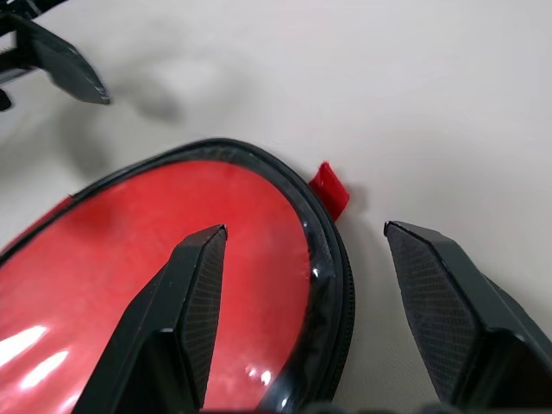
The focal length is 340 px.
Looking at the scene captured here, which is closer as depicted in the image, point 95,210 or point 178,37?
point 95,210

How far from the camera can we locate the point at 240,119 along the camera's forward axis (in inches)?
8.18

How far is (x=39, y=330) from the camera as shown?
15.9 centimetres

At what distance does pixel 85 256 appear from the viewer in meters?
0.177

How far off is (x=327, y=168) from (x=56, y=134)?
21.8cm

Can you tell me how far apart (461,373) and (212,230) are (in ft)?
0.211

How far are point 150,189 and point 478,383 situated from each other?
0.167 metres

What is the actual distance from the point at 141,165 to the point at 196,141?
0.035 metres

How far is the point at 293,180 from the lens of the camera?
0.507 ft

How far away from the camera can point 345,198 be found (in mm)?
150

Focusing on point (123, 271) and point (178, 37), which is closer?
point (123, 271)

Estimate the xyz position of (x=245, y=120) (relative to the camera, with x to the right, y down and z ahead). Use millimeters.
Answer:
(-16, -52, 205)

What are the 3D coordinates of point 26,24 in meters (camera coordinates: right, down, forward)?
(-0.138, -0.102, 0.189)

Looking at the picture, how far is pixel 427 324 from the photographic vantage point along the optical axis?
7.7cm

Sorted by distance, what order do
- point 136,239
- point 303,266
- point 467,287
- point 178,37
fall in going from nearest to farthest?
point 467,287
point 303,266
point 136,239
point 178,37

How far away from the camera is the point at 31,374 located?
0.486 ft

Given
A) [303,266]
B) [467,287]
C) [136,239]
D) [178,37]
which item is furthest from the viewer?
[178,37]

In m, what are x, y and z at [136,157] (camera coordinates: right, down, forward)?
(-0.087, -0.032, 0.218)

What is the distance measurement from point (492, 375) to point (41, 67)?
250 mm

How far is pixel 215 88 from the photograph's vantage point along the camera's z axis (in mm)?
236

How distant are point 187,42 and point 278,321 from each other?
25.2 centimetres

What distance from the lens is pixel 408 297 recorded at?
0.088m
